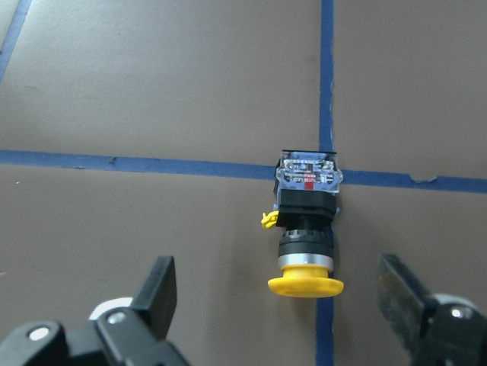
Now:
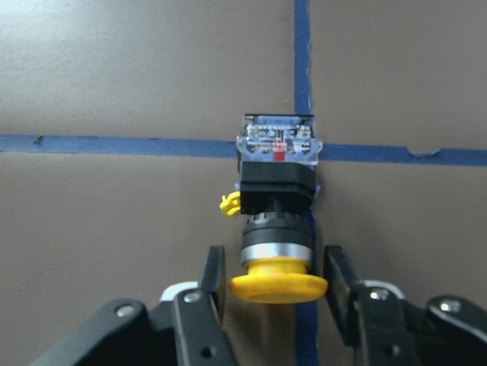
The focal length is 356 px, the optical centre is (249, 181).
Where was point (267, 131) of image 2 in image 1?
[300, 164]
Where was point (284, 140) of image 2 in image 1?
[313, 172]
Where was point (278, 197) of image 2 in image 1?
[307, 217]
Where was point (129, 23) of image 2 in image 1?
[182, 60]
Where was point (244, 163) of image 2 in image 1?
[282, 190]
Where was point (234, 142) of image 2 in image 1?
[271, 168]
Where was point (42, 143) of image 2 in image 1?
[115, 163]
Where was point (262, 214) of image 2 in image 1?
[296, 231]
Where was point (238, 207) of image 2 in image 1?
[274, 221]
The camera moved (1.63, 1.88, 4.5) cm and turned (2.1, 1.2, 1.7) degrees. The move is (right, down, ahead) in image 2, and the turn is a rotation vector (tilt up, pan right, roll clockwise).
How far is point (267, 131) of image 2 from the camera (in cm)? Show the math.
In image 1: (300, 164)
Lens distortion: small
Corrected for the turn = (300, 164) rotated by (-2.1, -1.2, -1.7) degrees = (292, 176)
Shift in y = 176 - 131 = 45 px
Pixels from centre = 176 - 181 = -5 px
Depth = (focal length · move down - pixels from centre · move ahead) / shift = (356 · 1.88 - (-5) · 4.5) / 45 = (669.28 - (-22.5)) / 45 = 691.78 / 45 = 15.4 cm
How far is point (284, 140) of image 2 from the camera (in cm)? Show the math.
In image 1: (313, 172)
Lens distortion: small
Corrected for the turn = (313, 172) rotated by (-2.1, -1.2, -1.7) degrees = (305, 183)
Shift in y = 183 - 140 = 43 px
Pixels from centre = 183 - 181 = 2 px
Depth = (focal length · move down - pixels from centre · move ahead) / shift = (356 · 1.88 - 2 · 4.5) / 43 = (669.28 - 9) / 43 = 660.28 / 43 = 15.4 cm
